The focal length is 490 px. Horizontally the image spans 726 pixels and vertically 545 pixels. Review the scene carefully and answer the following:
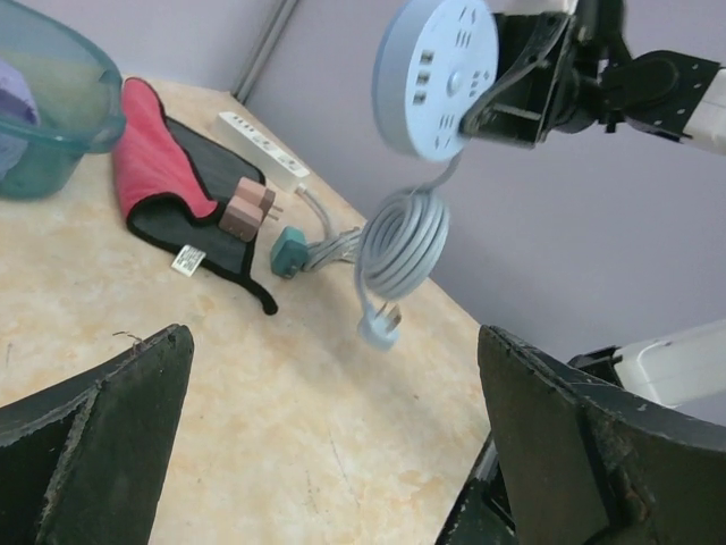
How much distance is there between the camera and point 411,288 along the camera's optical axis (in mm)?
414

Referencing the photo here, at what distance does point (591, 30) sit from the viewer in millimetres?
419

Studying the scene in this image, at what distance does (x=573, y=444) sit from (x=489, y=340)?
0.161 ft

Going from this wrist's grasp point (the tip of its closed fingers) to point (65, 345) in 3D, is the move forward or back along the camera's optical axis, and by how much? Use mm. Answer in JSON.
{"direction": "forward", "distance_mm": 170}

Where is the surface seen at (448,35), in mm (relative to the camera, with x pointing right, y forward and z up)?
(54, 315, 151)

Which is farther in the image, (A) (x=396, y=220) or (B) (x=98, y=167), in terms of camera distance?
(B) (x=98, y=167)

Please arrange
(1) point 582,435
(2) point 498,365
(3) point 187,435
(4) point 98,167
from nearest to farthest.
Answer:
(1) point 582,435 < (2) point 498,365 < (3) point 187,435 < (4) point 98,167

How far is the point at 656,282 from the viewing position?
2.407 ft

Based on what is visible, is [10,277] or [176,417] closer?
[176,417]

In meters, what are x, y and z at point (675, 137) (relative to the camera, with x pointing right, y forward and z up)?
(0.262, 0.425, 0.113)

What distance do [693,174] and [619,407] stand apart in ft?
2.435

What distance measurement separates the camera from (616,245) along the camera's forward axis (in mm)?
746

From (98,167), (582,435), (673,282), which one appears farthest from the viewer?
(673,282)

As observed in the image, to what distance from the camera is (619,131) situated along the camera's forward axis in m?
0.718

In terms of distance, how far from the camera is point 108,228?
0.430 m

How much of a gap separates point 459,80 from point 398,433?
1.018 feet

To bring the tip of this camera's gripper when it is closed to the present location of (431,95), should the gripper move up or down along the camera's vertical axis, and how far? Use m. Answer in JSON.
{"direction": "up", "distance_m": 0.135}

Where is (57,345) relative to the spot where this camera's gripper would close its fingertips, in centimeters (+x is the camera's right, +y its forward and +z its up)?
(-19.7, 16.7, -3.0)

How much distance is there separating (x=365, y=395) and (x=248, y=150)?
417 mm

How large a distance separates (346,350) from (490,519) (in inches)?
8.06

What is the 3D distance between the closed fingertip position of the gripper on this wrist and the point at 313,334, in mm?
355

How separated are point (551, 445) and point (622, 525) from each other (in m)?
0.024

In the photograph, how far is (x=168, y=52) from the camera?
30.34 inches

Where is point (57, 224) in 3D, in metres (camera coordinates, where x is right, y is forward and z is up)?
(-0.259, 0.397, 0.041)

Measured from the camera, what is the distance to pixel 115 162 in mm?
494

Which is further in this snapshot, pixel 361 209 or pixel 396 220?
pixel 361 209

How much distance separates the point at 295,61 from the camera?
914 millimetres
